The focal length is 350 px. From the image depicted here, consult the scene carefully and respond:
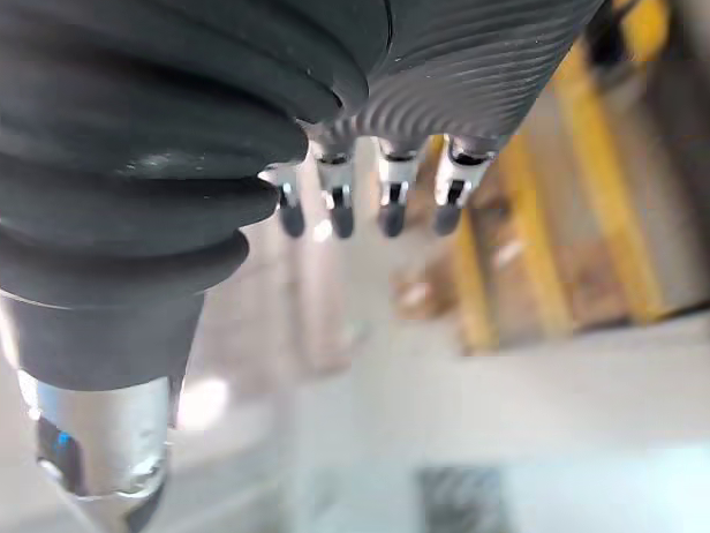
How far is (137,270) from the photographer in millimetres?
64

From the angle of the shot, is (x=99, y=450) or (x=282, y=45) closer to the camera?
(x=282, y=45)

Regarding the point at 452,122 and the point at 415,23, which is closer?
the point at 415,23

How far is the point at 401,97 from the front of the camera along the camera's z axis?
0.10m

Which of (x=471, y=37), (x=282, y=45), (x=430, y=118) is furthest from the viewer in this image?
(x=430, y=118)

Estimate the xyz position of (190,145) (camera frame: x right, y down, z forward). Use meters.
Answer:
(-0.025, -0.018, 0.053)

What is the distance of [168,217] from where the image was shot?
0.06 meters

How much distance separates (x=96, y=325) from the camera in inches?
2.75

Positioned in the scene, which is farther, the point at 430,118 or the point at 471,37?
the point at 430,118

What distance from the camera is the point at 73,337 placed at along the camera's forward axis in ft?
0.23

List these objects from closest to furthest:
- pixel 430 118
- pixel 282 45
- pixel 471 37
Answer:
pixel 282 45 → pixel 471 37 → pixel 430 118

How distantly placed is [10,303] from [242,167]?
0.165 ft

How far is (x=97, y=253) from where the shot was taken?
0.06 meters

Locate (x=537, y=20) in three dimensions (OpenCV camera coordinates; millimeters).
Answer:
(37, -50, 74)

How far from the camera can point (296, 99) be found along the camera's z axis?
6.4cm

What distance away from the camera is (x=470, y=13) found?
0.227 ft

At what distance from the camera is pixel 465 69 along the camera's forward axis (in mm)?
84

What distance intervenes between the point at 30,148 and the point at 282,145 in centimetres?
4.0

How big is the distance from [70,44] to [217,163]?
2.6 cm

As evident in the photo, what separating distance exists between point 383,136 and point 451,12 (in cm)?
5.7

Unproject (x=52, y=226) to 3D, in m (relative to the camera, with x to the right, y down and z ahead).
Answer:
(-0.045, -0.006, 0.051)

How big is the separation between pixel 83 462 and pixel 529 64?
0.15m
